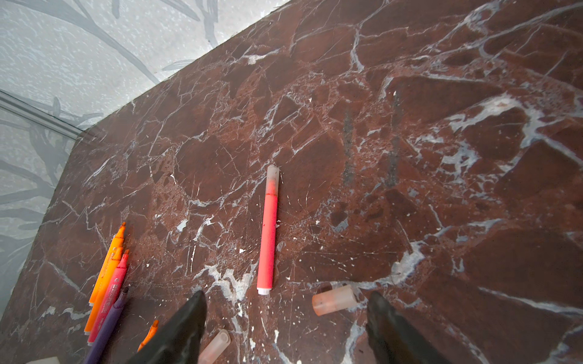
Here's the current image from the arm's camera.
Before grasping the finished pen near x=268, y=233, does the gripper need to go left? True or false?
True
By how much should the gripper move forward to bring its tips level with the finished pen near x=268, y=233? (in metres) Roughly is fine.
0.12
